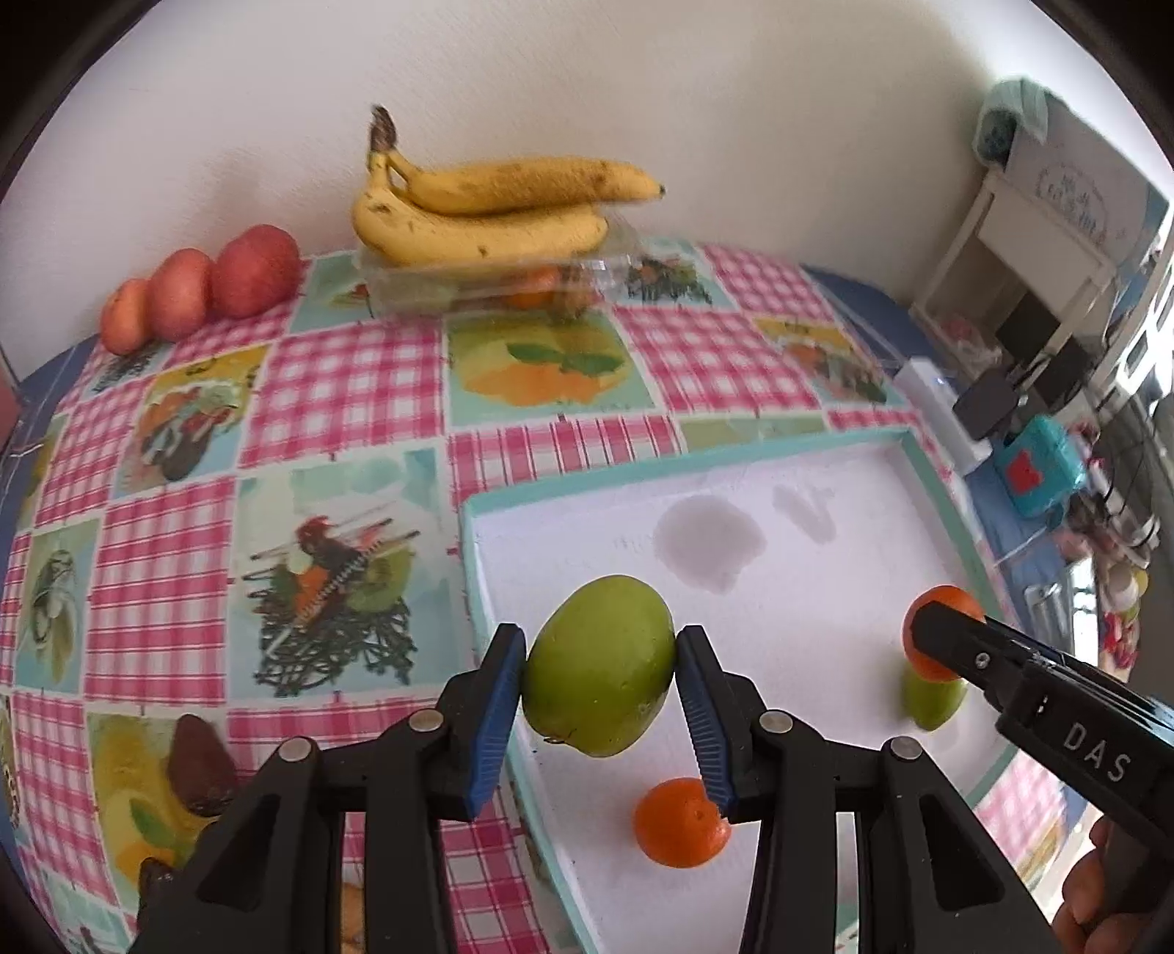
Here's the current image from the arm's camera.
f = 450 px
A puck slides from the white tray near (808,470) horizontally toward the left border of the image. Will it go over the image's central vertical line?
yes
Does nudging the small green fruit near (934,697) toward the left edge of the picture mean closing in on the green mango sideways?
yes
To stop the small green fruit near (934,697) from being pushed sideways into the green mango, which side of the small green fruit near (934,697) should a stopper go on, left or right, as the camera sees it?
left
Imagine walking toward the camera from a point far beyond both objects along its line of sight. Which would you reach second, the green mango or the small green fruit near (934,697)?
the green mango
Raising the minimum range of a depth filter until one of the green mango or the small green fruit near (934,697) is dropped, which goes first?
the green mango
